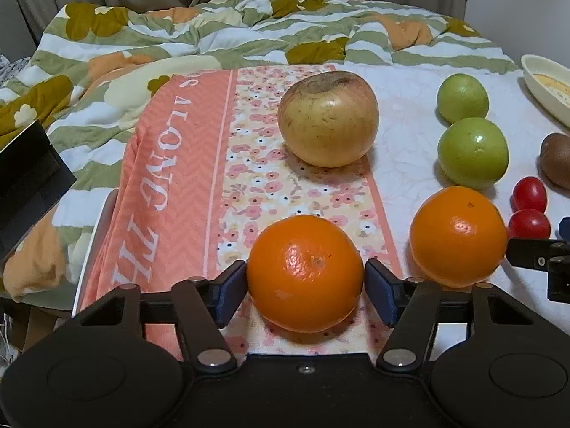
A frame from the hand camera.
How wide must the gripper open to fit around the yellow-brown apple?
6.7 cm
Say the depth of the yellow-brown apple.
18.8 cm
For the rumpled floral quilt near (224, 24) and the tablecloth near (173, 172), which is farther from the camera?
The rumpled floral quilt
